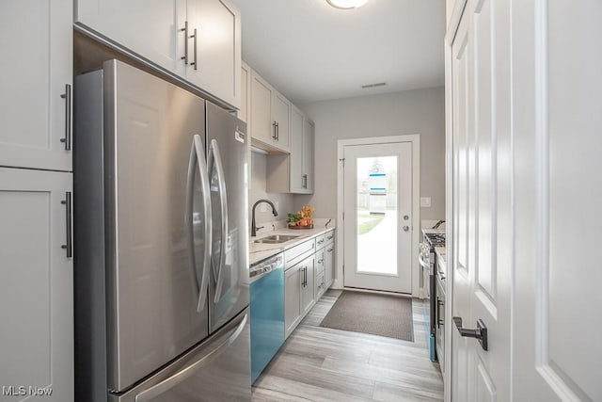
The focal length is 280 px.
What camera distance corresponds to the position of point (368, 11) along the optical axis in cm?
213

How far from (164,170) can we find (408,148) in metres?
3.40

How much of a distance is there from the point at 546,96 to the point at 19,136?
3.80 feet

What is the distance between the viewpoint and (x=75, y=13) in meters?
0.84

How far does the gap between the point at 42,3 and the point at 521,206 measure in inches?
51.0

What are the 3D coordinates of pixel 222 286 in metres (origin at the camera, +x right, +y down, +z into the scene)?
(-0.38, 0.41, 1.33)

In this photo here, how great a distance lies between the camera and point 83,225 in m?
0.90

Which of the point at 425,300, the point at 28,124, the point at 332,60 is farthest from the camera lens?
the point at 425,300

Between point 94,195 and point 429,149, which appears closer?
point 94,195

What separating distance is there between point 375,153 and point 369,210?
0.80 metres

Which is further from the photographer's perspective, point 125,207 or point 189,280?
point 189,280

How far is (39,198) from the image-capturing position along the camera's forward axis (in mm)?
750

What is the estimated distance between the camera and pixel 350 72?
10.5 ft

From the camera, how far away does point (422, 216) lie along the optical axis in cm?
370

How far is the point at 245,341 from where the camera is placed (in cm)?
158

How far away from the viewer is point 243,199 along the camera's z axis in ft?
5.17

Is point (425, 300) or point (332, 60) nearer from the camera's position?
point (332, 60)

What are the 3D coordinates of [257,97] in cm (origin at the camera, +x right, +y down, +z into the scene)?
(-40, -95, 254)

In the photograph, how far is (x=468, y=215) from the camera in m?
0.99

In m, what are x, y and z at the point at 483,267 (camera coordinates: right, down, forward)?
(0.54, 0.20, 0.83)

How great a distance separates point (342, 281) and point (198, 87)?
3382mm

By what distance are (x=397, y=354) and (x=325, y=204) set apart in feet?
7.33

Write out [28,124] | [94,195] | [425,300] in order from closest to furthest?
[28,124] → [94,195] → [425,300]
